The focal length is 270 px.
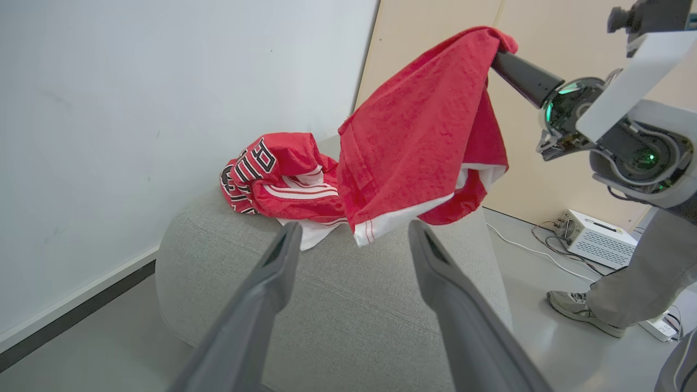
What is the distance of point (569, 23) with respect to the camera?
1.189 metres

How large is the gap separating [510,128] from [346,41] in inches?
39.47

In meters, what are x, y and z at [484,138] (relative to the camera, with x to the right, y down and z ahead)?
(0.123, -0.064, 0.238)

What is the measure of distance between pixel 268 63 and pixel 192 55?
0.897ft

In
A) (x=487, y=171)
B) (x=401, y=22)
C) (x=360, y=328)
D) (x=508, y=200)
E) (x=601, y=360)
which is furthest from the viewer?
(x=508, y=200)

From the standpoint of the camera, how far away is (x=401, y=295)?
34.5cm

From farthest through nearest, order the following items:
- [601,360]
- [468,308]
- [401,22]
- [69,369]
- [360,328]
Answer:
[401,22]
[601,360]
[69,369]
[360,328]
[468,308]

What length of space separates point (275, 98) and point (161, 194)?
1.555 feet

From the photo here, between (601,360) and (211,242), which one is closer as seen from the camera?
(211,242)

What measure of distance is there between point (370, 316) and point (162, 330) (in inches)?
19.39

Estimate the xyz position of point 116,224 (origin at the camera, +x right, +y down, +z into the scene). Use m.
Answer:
(-0.480, 0.032, 0.528)

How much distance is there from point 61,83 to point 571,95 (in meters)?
0.627

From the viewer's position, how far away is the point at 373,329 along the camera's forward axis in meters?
0.329

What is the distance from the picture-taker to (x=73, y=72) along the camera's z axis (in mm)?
372

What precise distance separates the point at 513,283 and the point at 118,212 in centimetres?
129.9

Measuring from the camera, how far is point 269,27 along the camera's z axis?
724 mm

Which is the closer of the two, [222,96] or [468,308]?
[468,308]

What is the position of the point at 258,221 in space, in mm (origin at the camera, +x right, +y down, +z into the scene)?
(-134, 19, 391)

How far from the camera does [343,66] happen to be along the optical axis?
1303 millimetres

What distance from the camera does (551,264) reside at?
125.7 centimetres

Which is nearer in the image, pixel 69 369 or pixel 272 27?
pixel 69 369

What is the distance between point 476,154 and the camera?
245mm

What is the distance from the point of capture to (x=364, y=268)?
0.362 metres
